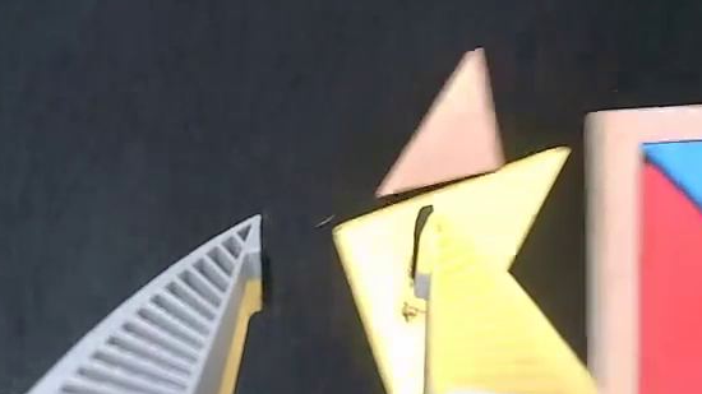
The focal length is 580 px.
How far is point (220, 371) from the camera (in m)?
0.096
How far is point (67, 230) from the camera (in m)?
0.170
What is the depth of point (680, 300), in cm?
16.7
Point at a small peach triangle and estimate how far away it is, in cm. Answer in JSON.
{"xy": [455, 145], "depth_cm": 16.8}
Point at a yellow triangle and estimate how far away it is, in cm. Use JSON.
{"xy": [494, 207], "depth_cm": 16.3}
